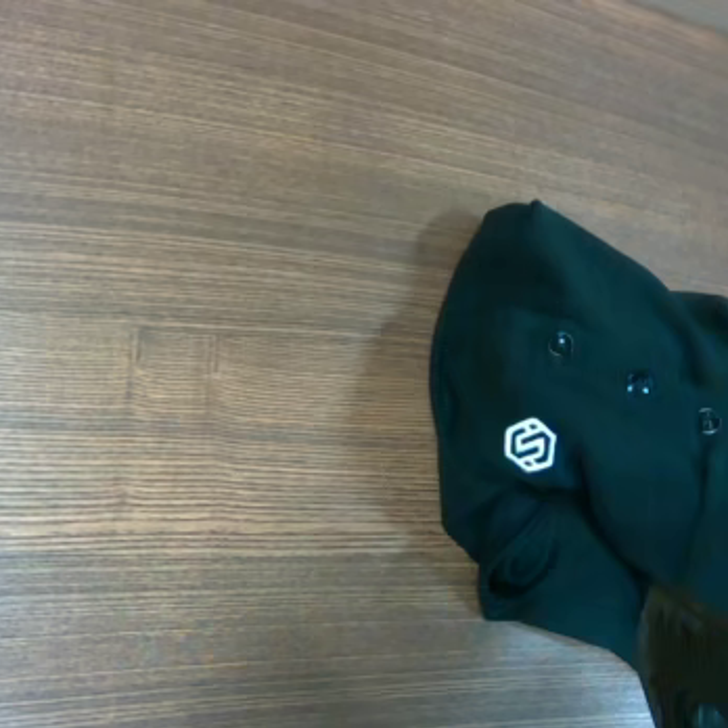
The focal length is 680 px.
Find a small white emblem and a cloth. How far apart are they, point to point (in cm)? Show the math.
Small white emblem: at (530, 440), depth ≈ 30.9 cm
Cloth: at (641, 425), depth ≈ 30.9 cm
Offset in the image plane ≈ 5.2 cm
Depth offset = 30.9 - 30.9 = 0.0 cm
Distance = √(offset in the image plane² + depth offset²) = √(5.2² + 0.0²) = 5.2 cm
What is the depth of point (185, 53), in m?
0.351
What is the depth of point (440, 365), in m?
0.353
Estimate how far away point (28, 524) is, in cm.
27.8
